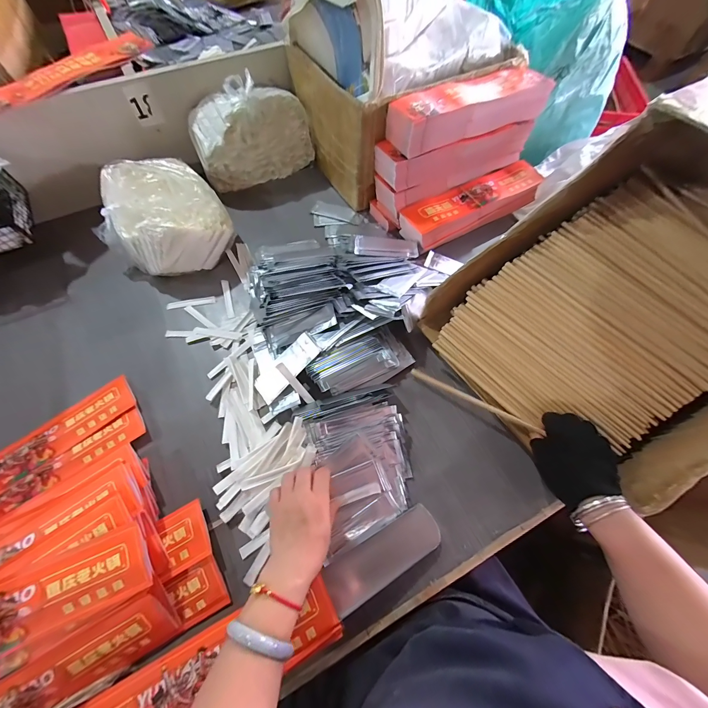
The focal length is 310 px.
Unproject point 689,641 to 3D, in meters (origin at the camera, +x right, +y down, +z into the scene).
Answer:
(0.294, 0.251, 0.271)

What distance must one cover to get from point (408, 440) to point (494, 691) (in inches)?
11.20

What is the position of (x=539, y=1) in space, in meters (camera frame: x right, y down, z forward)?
(0.515, -0.982, 0.862)

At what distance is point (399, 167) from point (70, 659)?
32.16 inches

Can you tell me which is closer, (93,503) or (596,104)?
(93,503)

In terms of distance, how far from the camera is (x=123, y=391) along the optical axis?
0.51m

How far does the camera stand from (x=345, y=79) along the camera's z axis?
55.5 cm

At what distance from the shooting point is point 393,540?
77.6cm

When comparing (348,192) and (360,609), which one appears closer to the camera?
(360,609)

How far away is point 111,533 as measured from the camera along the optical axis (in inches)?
14.38

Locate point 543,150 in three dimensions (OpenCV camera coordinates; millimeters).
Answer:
(516, -556, 846)

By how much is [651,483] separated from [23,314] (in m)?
1.02

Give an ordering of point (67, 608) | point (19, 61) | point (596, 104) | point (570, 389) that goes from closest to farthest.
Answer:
point (67, 608) < point (570, 389) < point (19, 61) < point (596, 104)

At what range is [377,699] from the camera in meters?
0.27

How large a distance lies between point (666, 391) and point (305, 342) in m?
0.51

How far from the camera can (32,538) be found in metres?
0.37

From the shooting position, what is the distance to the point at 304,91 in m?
0.65

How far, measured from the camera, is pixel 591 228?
1.574ft

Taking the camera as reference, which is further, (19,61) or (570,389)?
(19,61)

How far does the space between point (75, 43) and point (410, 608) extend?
124.2 centimetres

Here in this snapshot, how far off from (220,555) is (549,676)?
0.38 metres

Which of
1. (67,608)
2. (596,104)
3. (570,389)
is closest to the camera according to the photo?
(67,608)

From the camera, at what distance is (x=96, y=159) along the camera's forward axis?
647mm
